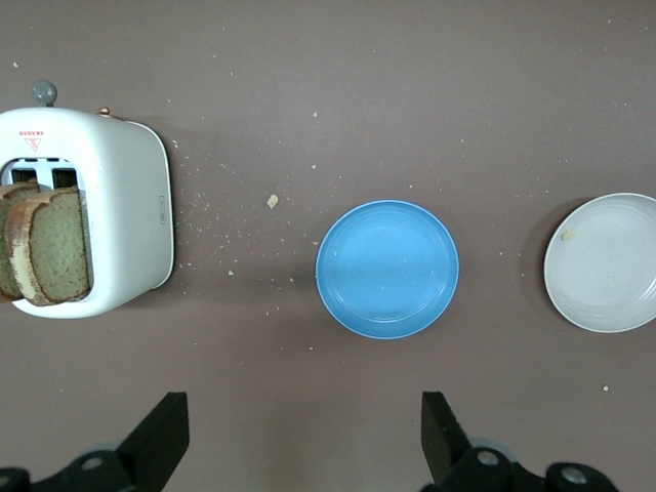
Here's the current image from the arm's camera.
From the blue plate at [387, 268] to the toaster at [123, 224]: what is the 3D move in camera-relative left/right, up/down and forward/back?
30.7 cm to the left, 5.3 cm up, 14.2 cm back

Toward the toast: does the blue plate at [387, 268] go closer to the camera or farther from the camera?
closer

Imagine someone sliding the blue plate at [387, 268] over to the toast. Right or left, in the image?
left

